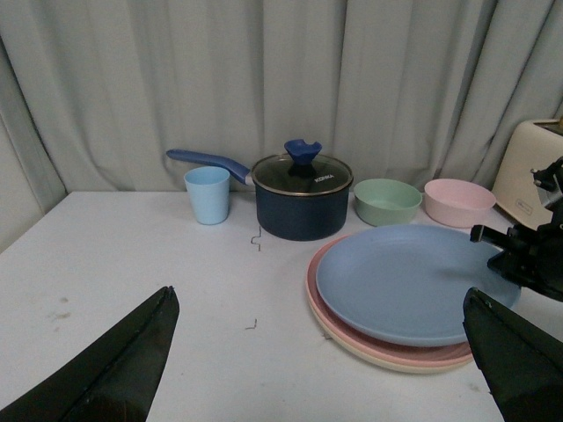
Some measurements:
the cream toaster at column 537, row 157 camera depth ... 57.3 centimetres
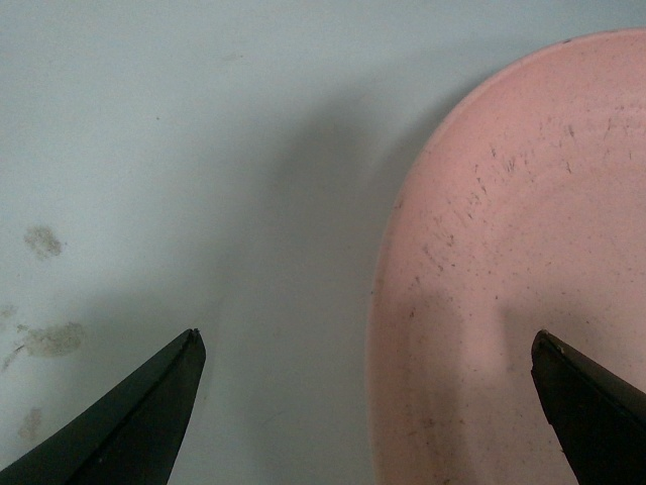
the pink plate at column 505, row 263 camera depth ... 12.7 centimetres
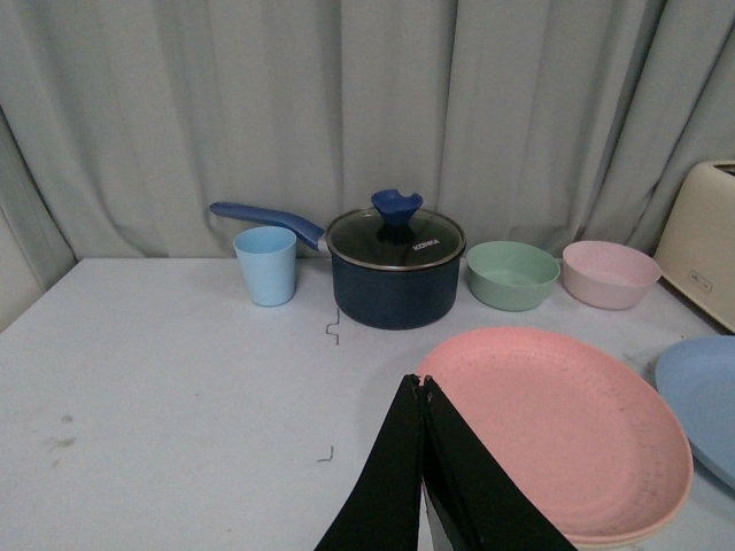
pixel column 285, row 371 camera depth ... 48.9 centimetres
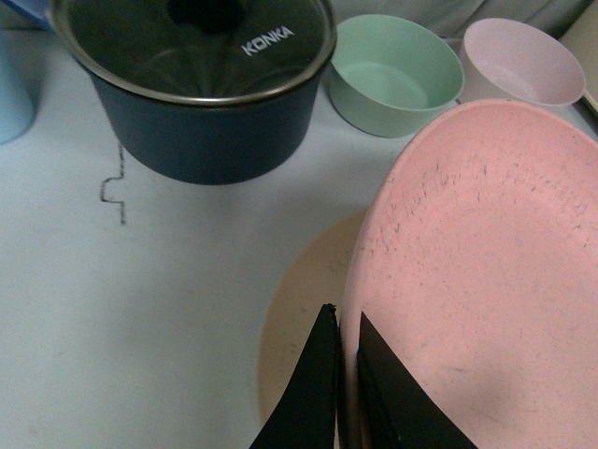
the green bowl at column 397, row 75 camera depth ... 35.8 centimetres
